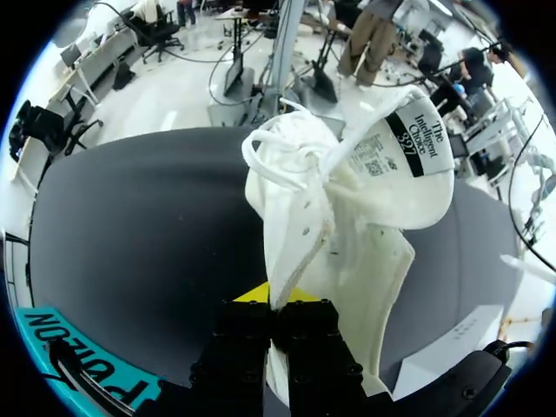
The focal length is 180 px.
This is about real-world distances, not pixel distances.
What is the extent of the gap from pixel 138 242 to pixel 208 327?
0.148 metres

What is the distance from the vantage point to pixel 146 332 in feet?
0.536

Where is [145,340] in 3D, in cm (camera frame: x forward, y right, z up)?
(15.9, -18.8, -17.9)

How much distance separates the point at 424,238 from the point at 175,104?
1820mm

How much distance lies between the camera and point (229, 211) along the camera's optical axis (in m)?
0.226

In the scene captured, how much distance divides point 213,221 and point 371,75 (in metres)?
2.227

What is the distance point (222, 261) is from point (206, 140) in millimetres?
183

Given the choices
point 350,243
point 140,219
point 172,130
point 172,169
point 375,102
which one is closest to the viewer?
point 350,243

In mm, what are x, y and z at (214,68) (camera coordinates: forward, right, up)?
(1417, -691, 1552)

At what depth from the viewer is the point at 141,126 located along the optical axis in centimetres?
112.3

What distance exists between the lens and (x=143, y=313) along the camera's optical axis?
172 millimetres

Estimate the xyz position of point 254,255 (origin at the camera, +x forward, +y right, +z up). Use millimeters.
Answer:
(214, -28, -51)

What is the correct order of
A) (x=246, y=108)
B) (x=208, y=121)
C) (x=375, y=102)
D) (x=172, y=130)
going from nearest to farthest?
(x=172, y=130), (x=246, y=108), (x=208, y=121), (x=375, y=102)

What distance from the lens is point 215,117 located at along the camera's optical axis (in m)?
0.885

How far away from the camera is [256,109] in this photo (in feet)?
3.022

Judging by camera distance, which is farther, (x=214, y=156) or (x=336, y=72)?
(x=336, y=72)

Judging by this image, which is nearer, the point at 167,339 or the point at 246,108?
the point at 167,339

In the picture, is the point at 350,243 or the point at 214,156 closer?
the point at 350,243

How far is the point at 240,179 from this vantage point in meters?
0.240

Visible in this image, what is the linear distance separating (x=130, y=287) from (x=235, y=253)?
16.9cm

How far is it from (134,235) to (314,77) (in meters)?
1.192

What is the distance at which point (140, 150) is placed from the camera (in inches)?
9.34

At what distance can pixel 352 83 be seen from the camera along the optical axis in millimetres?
1528
